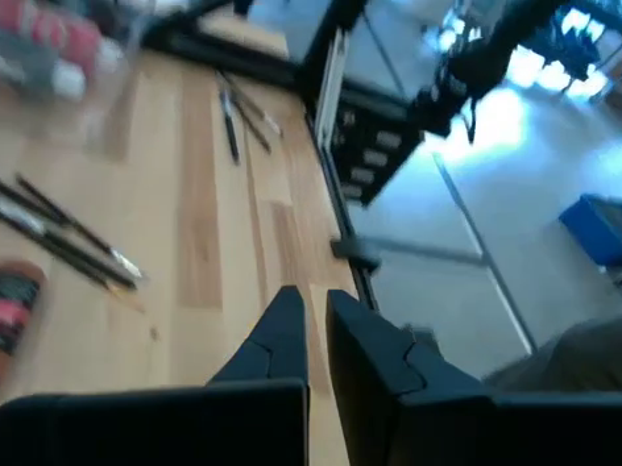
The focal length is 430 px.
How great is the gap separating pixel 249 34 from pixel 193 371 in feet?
1.843

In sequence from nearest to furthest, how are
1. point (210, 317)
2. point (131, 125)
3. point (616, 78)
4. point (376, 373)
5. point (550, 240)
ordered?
point (376, 373) → point (210, 317) → point (131, 125) → point (550, 240) → point (616, 78)

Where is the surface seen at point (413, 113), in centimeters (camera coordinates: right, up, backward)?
(17.0, 20.1, -72.9)

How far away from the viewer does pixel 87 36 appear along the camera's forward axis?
425mm

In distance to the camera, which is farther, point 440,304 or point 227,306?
point 440,304

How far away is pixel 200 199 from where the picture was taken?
0.421 m

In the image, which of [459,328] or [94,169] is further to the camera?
[459,328]

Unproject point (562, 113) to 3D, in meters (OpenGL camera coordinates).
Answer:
(2.557, 1.219, -4.479)

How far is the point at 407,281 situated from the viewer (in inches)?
72.87

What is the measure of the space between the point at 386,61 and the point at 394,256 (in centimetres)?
198.7

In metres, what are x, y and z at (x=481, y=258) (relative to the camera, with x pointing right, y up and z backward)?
(0.862, -0.131, -2.211)

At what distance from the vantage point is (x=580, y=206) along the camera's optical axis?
2.790m

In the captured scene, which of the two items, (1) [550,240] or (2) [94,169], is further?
(1) [550,240]

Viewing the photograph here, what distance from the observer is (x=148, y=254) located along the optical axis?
0.355m

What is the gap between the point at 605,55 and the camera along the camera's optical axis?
4678 millimetres

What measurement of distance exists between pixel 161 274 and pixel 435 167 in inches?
97.23

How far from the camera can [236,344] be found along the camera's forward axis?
34.1cm

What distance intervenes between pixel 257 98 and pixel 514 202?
259.7 cm

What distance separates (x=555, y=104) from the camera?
180.30 inches

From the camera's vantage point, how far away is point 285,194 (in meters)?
0.485

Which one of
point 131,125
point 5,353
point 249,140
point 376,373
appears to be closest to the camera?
point 376,373

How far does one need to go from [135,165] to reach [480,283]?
195.3 centimetres

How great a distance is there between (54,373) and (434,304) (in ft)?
5.640
